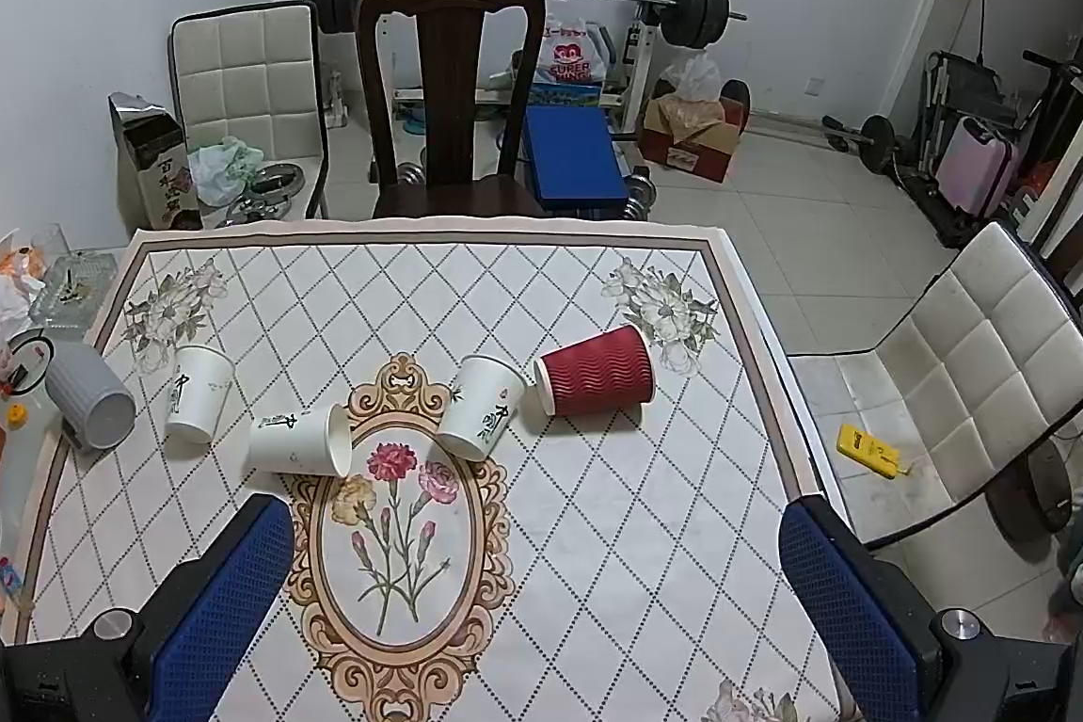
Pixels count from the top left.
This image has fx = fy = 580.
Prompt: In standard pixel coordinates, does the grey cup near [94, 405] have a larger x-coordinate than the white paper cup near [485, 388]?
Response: no

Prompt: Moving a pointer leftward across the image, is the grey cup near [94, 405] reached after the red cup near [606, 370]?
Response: yes

